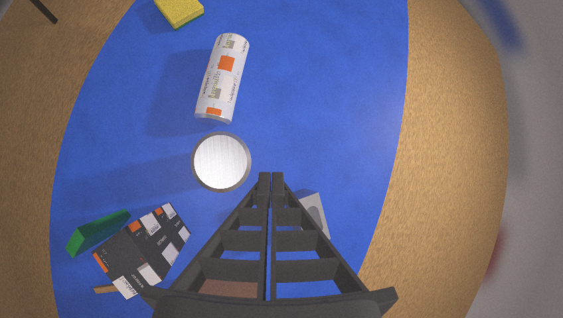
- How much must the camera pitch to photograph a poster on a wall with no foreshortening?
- Approx. 77°
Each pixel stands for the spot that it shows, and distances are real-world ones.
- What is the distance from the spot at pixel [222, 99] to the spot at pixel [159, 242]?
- Approx. 18.5cm
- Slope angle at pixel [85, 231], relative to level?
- Approx. 90°
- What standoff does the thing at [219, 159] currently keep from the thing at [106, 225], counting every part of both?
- Approx. 15.1cm
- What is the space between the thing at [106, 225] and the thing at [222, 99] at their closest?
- Approx. 18.2cm
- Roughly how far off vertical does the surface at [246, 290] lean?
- Approx. 0°
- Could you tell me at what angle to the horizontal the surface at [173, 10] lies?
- Approx. 0°
